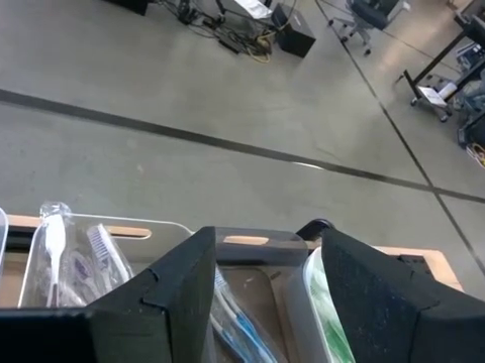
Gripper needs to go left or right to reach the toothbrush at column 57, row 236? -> left
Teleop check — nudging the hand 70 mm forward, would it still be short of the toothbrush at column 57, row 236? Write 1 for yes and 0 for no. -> 1
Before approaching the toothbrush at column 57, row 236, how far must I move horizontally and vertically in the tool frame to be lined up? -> left by 165 mm / down by 79 mm
